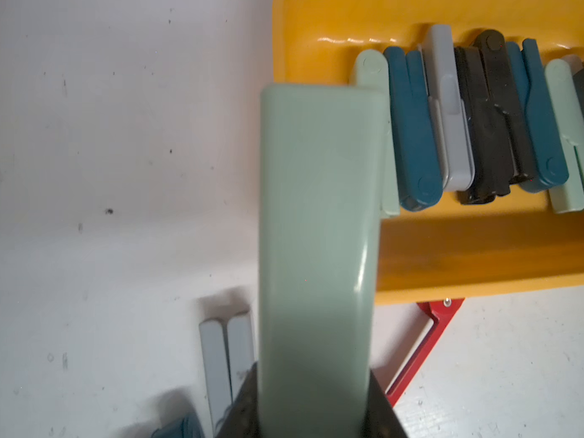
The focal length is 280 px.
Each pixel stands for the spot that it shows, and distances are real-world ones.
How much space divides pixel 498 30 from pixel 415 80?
121mm

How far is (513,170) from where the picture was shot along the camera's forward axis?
0.792ft

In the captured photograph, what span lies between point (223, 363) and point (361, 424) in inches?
6.26

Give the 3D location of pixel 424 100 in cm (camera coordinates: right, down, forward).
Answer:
(11.9, -9.9, 24.3)

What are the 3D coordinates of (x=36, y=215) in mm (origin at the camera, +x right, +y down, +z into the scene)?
(-203, -3, 239)

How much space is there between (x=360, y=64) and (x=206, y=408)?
0.966 feet

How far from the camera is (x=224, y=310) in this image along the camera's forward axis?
9.33 inches

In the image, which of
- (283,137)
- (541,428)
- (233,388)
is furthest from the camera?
(541,428)

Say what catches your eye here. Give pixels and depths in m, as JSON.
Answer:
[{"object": "mint pliers", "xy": [318, 230], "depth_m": 0.066}]

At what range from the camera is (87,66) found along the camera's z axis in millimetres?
260

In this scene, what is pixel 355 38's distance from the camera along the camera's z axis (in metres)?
0.270

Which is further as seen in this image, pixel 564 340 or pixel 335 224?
pixel 564 340

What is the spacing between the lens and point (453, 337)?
24.5 cm

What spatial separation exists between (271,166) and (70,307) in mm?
246

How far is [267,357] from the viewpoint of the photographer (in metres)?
0.072

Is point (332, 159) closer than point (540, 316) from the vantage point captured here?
Yes

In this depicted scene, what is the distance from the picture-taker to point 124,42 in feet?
0.871

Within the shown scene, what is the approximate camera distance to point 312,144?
0.064 meters
